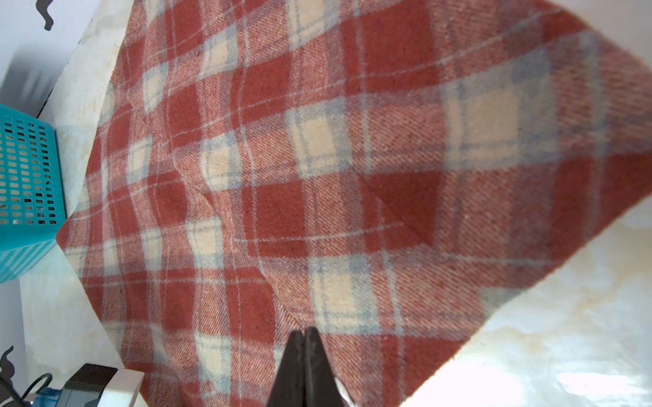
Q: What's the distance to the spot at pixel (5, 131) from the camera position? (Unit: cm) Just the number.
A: 34
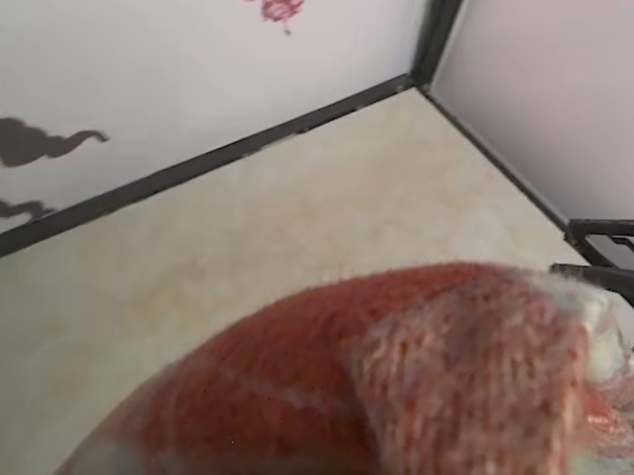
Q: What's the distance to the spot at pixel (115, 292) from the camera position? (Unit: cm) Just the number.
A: 66
